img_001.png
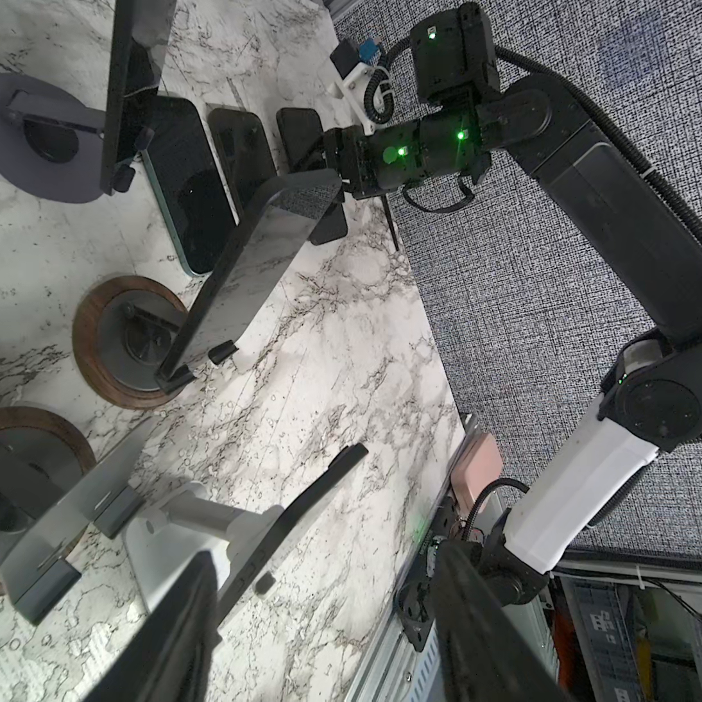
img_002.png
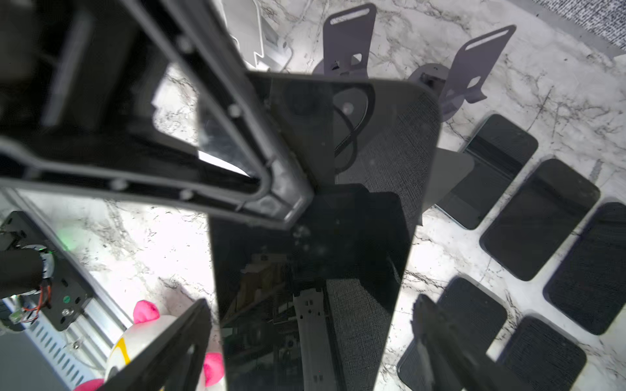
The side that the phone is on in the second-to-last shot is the left.
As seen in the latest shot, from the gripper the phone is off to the right.
